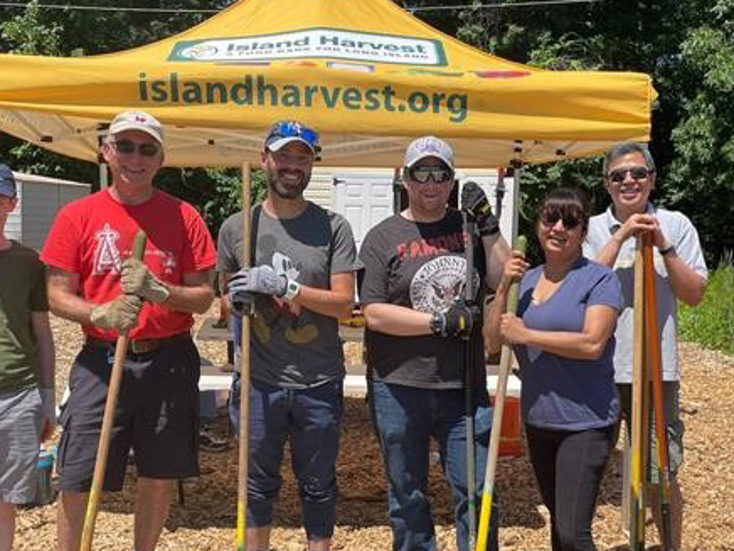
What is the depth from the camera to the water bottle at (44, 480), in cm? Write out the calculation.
Edge pixels: (46, 448), (43, 505)
Actual size parallel to the image plane ~ 24.2 cm
Size in the image = sqrt((46 - 43)**2 + (505 - 448)**2) = 57 px
Focal length ~ 890 px
Depth = focal length * actual size / size in the image = 890 * 24.2 / 57 = 377.9 cm
